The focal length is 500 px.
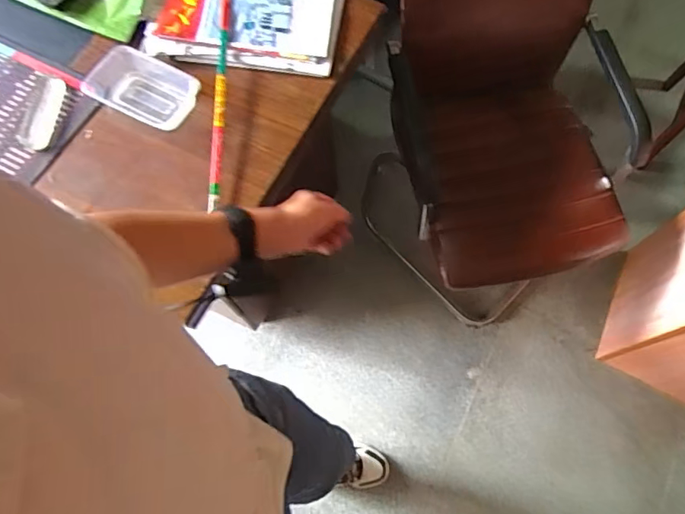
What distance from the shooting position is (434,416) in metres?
1.381

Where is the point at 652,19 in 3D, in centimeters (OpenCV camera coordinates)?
(130.7, -100.3, 195.4)

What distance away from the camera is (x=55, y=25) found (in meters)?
0.968

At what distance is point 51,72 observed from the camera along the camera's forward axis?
924mm

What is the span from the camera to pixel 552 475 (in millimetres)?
1296

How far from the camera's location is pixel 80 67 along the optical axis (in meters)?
0.928

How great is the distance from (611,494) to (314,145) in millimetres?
1342

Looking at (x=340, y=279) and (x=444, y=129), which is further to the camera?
(x=340, y=279)

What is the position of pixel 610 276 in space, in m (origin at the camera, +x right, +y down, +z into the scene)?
(0.822, 0.060, 1.436)

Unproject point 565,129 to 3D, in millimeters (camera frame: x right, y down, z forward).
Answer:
(554, -317, 1176)

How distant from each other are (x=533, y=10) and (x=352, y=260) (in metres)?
0.876

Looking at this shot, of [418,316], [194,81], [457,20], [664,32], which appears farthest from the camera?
[664,32]

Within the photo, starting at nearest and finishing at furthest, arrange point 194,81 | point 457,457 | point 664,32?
point 194,81
point 457,457
point 664,32

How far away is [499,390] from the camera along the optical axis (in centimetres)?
140.1

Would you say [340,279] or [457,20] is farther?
[340,279]

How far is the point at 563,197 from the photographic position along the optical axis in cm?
110.6

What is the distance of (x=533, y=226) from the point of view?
1092mm

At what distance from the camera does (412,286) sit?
1552 mm

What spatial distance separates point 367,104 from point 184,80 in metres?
0.884

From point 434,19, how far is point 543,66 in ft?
1.090

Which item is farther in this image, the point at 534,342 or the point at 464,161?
the point at 534,342

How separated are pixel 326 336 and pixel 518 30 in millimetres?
948

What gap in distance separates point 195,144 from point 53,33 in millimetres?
346
